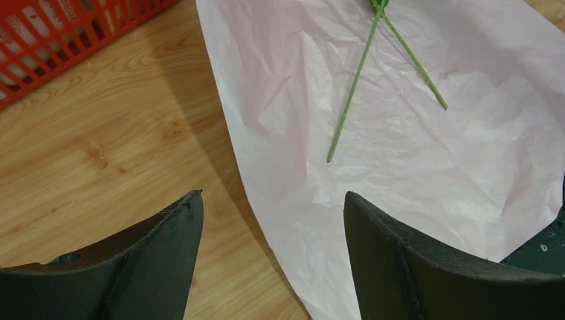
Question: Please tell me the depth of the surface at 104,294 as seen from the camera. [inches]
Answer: 2.4 inches

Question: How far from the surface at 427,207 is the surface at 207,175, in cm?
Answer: 26.8 centimetres

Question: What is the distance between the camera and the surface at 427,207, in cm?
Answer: 39.5 centimetres

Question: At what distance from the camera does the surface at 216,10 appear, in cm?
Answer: 29.4 centimetres

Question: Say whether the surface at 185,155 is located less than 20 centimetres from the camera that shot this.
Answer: no

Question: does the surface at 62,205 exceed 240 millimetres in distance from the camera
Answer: yes

